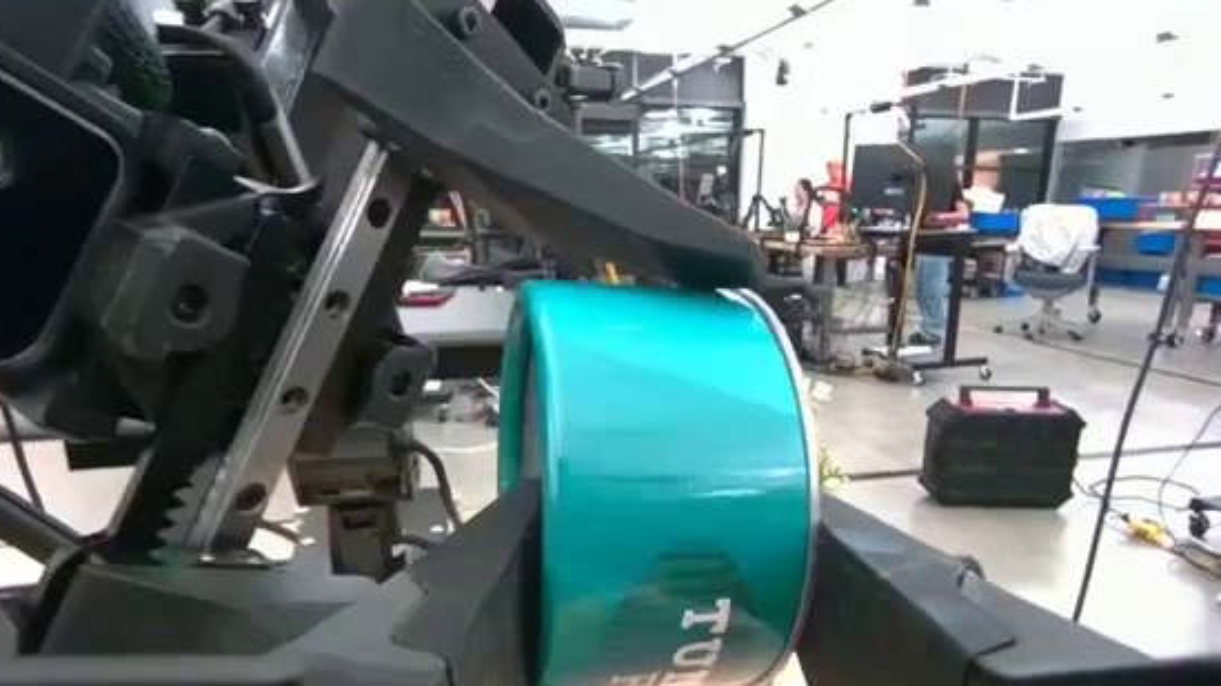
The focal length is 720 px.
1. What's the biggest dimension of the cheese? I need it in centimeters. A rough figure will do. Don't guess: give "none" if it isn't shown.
none
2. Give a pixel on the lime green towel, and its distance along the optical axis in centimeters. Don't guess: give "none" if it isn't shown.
none
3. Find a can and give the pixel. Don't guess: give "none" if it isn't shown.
column 660, row 511
